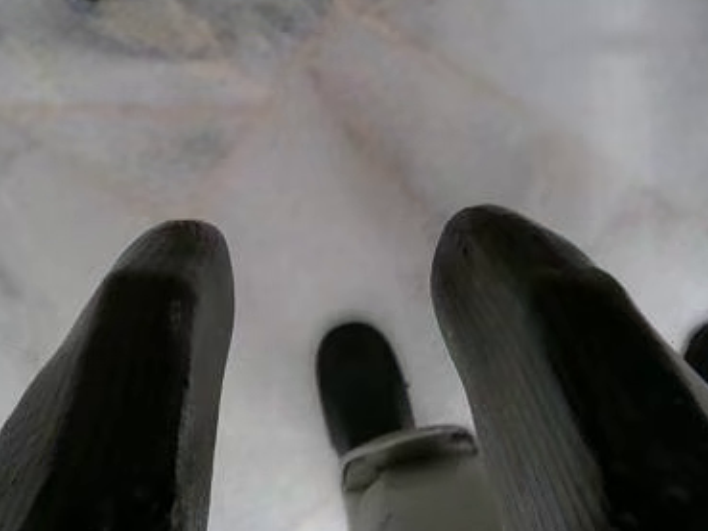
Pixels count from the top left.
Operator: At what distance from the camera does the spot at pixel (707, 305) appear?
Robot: Somewhere near 70.1 cm.
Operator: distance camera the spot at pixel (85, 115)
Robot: Estimated at 68.8 cm.
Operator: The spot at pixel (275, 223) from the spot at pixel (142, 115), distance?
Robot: My estimate is 15.8 cm.
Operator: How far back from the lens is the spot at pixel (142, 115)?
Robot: The camera is 68.8 cm from the spot at pixel (142, 115).
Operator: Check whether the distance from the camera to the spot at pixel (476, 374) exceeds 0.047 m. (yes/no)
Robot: yes
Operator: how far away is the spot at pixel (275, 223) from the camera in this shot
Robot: Estimated at 68.7 cm.
